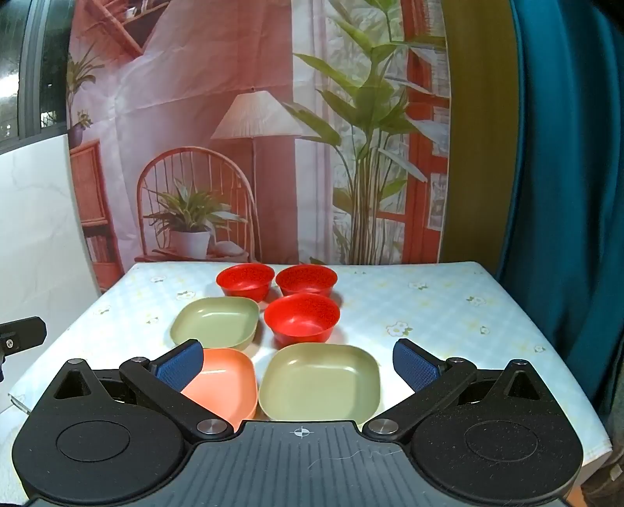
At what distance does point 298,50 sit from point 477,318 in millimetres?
711

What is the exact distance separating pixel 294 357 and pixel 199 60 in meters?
0.75

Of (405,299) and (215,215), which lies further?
(215,215)

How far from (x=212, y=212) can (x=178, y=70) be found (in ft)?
1.41

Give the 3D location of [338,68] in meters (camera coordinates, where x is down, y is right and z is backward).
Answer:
(-0.482, 0.092, -0.564)

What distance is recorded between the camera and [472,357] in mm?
382

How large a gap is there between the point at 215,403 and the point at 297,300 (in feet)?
0.72

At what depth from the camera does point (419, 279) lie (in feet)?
2.03

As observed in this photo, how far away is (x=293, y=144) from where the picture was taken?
667mm

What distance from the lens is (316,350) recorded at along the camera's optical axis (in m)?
0.40

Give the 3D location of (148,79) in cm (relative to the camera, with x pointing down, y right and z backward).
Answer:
(-55.8, -43.9, -62.0)

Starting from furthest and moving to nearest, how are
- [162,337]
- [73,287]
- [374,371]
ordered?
[73,287] > [162,337] > [374,371]

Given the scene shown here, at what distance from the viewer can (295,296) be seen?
0.49 meters

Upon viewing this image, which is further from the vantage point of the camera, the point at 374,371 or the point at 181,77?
the point at 181,77

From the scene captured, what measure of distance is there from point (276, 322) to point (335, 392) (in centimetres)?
15.9

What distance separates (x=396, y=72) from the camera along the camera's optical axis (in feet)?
1.78

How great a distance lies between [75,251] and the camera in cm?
96.2

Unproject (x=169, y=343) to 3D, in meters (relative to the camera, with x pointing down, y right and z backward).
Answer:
(0.120, -0.222, -0.452)

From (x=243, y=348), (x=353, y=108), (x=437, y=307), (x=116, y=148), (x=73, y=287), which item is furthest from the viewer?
(x=73, y=287)

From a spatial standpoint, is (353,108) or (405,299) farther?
(353,108)

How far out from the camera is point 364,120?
0.61 metres

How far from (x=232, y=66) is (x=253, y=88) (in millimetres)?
89

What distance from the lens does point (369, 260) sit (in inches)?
30.28
